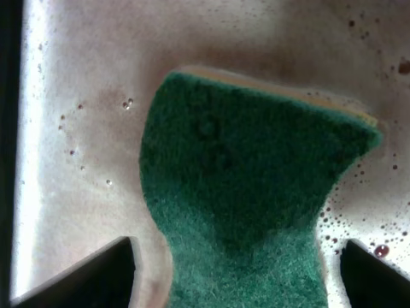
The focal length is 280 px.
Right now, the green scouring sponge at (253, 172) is 1.2 inches from the gripper tips.
